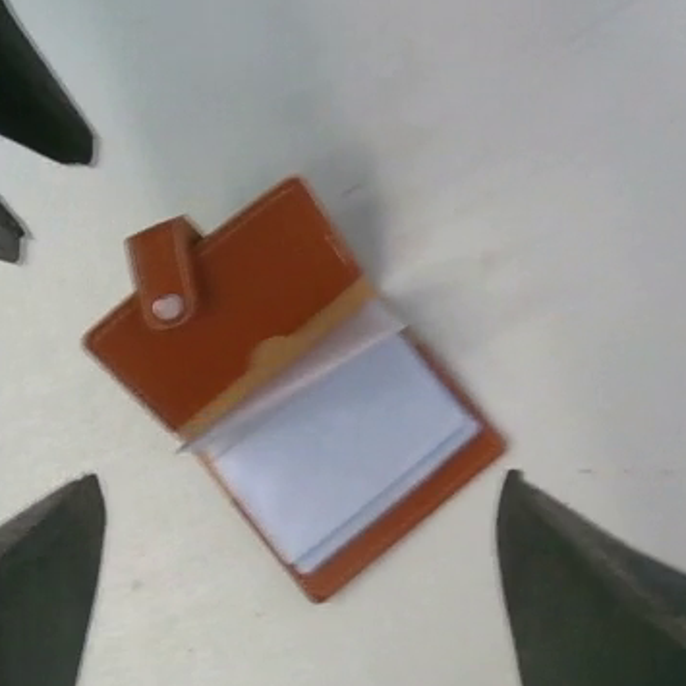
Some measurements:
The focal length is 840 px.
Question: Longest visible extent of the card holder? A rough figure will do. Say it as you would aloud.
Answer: six inches

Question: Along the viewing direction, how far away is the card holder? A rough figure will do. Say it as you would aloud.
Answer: thirteen inches

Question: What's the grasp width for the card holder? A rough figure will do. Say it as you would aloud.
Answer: four inches

